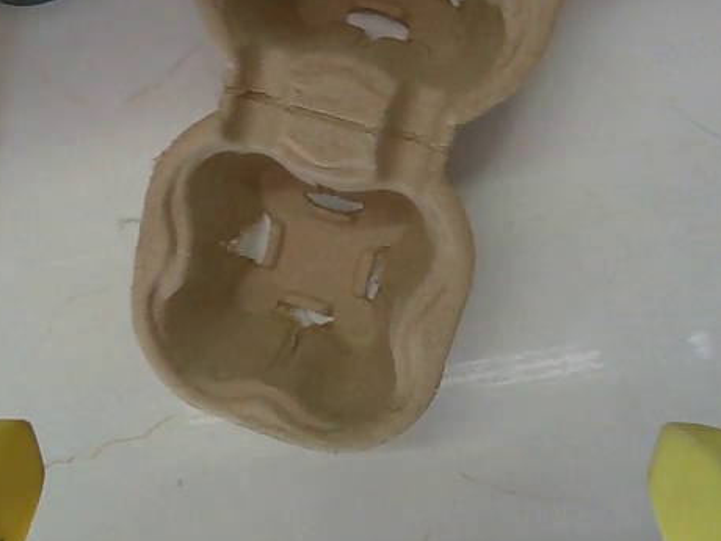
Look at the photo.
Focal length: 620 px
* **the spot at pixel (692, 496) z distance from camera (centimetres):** 9
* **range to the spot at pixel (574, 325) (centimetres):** 22
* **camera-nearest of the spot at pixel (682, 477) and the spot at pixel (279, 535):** spot at pixel (682, 477)
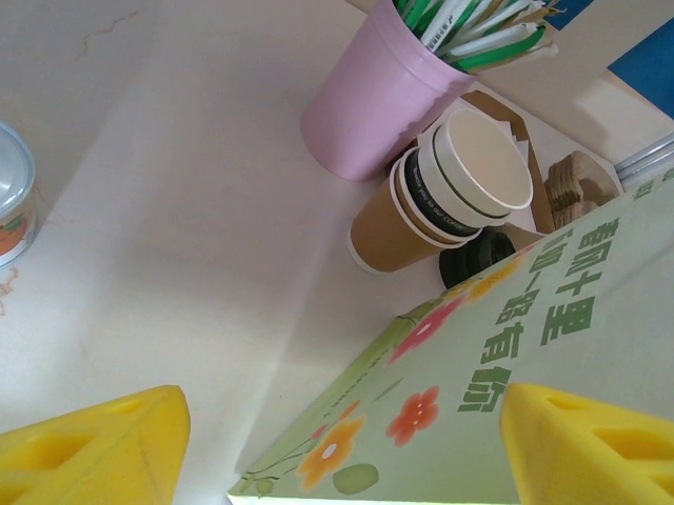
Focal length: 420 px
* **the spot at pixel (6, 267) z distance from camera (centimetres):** 25
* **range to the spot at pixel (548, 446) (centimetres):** 7
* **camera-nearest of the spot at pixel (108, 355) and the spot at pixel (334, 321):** spot at pixel (108, 355)
